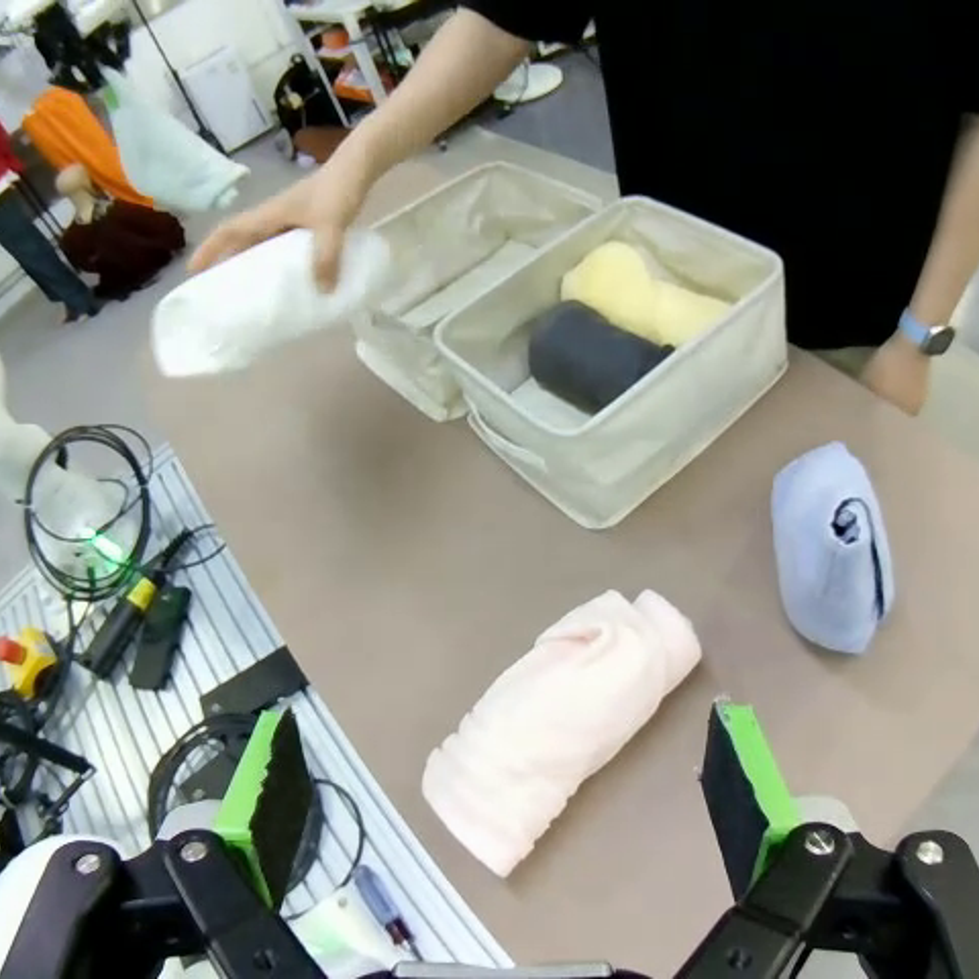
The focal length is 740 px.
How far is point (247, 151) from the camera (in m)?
3.705
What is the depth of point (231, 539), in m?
0.794
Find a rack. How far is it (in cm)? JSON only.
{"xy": [333, 45], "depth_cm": 299.3}
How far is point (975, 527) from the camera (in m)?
0.574
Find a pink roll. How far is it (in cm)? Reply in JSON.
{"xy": [565, 712], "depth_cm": 50.5}
